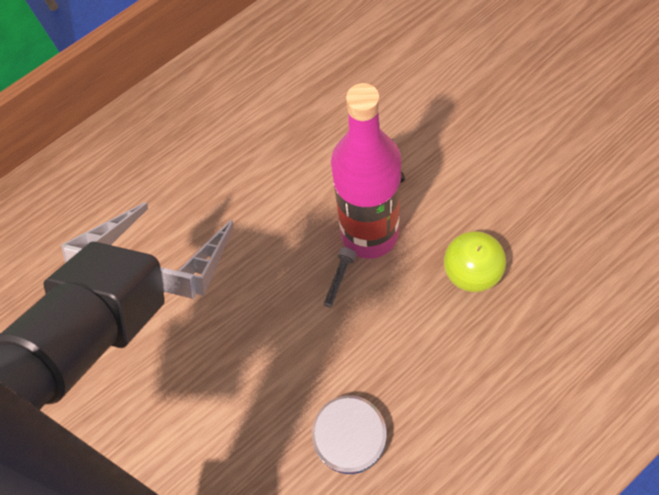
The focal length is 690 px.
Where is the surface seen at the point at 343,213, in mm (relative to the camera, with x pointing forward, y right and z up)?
(810, 16, 40)

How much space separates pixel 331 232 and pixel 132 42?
39.3 centimetres

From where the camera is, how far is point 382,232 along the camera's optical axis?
0.835 metres

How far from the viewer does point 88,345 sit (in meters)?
0.515

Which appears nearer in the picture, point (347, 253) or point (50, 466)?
point (50, 466)

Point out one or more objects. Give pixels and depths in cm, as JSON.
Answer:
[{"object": "bottle", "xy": [366, 178], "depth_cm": 72.0}, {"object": "can", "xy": [349, 435], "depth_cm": 78.1}, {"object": "bolt", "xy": [345, 259], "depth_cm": 88.7}]

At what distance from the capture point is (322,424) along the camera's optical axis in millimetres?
788

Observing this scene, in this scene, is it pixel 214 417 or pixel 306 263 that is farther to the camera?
pixel 306 263

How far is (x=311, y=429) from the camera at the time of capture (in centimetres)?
82.1

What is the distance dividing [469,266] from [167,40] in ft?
1.831

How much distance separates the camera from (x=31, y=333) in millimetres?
488

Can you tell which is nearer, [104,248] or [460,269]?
[104,248]

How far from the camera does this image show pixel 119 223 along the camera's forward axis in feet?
2.176

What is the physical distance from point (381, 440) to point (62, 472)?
462mm

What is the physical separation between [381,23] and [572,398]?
0.606 metres

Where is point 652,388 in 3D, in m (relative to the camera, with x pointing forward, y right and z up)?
(0.811, 0.379, -0.164)

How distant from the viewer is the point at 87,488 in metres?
0.404

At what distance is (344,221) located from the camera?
82.8 cm
